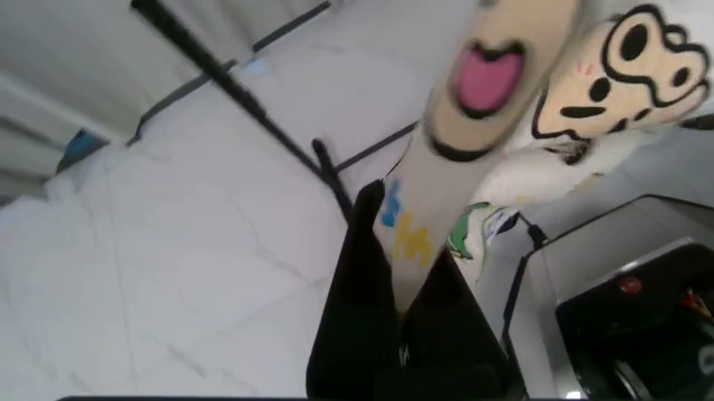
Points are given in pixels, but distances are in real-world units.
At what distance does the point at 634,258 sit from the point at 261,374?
93.4 centimetres

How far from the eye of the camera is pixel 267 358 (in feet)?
3.383

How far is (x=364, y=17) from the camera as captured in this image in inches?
51.07

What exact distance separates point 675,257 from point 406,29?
100.0 centimetres

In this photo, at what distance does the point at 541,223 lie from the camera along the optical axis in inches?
36.87

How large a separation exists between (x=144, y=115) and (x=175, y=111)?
12.9cm

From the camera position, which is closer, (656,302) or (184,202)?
(656,302)

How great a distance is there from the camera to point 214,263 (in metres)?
1.176

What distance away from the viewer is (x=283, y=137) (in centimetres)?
77.0

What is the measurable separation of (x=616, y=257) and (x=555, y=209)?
1.053 feet

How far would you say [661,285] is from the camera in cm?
61.2

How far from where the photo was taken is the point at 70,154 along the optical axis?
1453 mm

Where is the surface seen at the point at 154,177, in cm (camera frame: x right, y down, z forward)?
(-75.1, -9.8, 135.5)

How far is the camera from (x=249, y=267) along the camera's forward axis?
113.7 cm

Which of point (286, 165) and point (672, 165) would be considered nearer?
point (672, 165)

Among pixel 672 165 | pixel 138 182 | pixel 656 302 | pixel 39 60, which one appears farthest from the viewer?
pixel 138 182

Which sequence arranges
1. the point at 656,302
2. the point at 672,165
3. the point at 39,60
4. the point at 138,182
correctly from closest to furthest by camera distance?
the point at 656,302
the point at 672,165
the point at 39,60
the point at 138,182

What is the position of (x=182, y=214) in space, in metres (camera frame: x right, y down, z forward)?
(-0.604, 0.038, 1.269)

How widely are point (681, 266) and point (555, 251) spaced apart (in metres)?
0.192

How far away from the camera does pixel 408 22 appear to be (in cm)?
123.8

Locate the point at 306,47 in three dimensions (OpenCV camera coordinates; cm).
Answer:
(-17.8, -57.9, 133.4)

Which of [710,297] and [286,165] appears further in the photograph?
[286,165]

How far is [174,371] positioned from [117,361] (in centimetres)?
23.0
